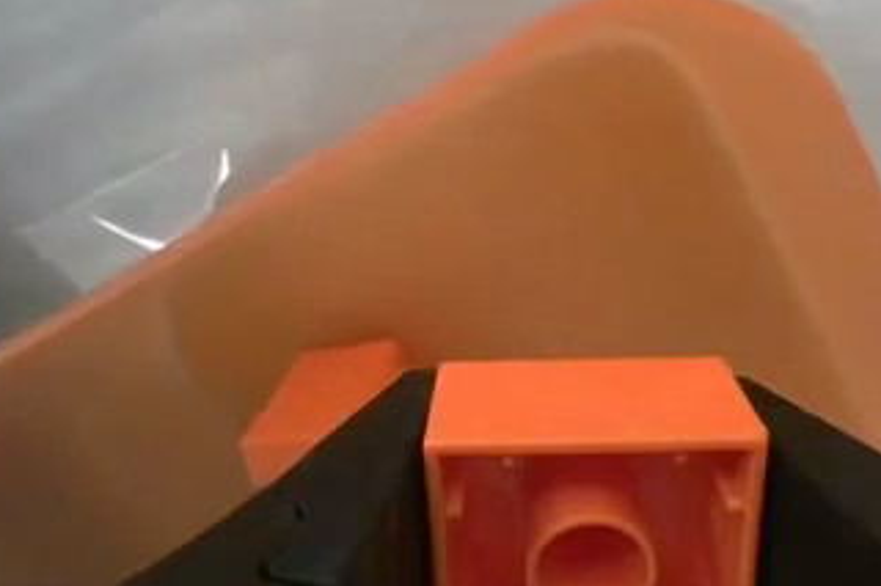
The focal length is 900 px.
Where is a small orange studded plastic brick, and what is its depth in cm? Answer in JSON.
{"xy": [590, 455], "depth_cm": 8.4}
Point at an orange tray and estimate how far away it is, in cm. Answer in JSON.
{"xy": [615, 202], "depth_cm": 14.9}
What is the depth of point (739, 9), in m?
0.141
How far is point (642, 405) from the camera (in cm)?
8.9
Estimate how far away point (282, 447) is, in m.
0.130
